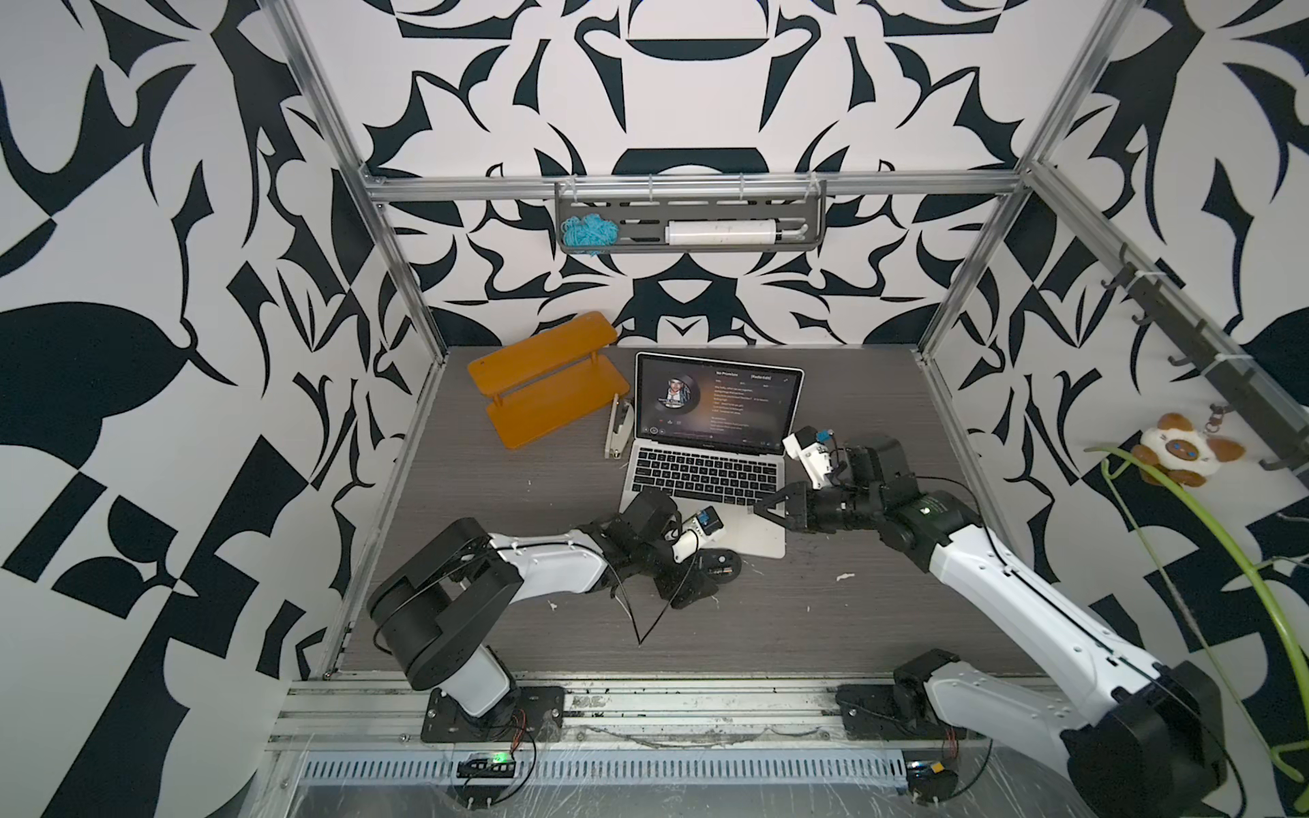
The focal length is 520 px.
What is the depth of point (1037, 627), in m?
0.46
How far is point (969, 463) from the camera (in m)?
1.08
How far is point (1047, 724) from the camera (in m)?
0.49
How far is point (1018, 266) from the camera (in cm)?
96.6
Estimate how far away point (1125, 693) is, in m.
0.41
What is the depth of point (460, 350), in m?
1.23
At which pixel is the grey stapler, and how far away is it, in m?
(622, 414), 1.076 m
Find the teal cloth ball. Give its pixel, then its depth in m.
(594, 234), 0.921 m
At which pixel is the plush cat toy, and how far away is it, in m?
(1180, 448), 0.612 m
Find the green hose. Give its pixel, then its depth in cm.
(1123, 455), 68.6 cm
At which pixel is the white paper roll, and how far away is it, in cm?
(748, 235), 91.5 cm
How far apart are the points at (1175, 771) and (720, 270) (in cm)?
94.4
